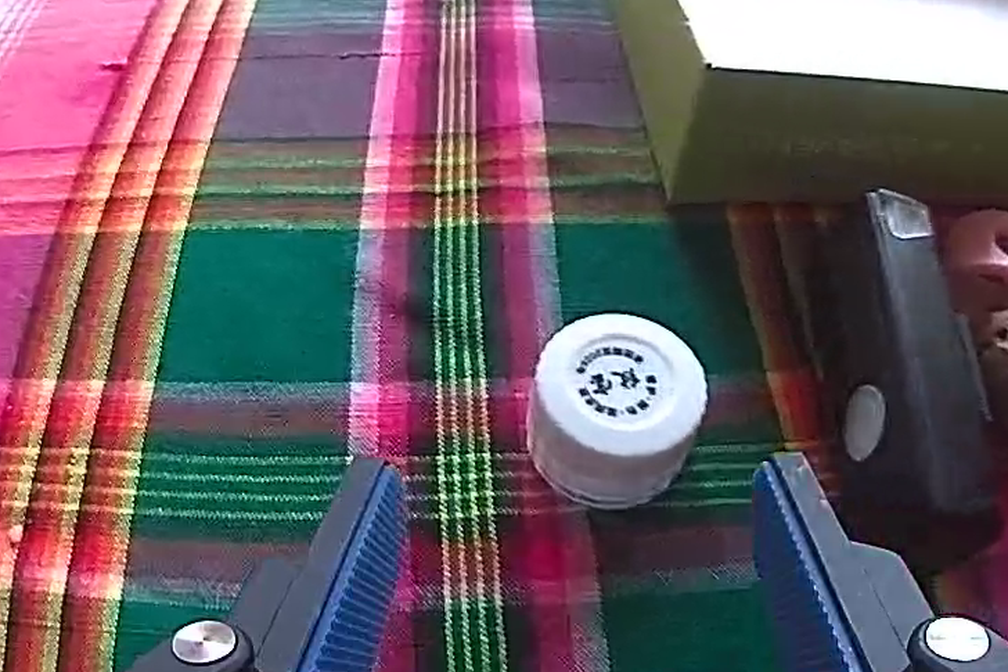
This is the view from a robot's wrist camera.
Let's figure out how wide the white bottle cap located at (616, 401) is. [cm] My estimate is 2.5 centimetres.
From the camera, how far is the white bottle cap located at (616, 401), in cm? Its depth is about 12.6 centimetres.
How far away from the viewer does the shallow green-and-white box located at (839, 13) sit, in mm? 236 millimetres.
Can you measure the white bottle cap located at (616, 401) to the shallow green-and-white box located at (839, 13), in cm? Approximately 16.1 centimetres.
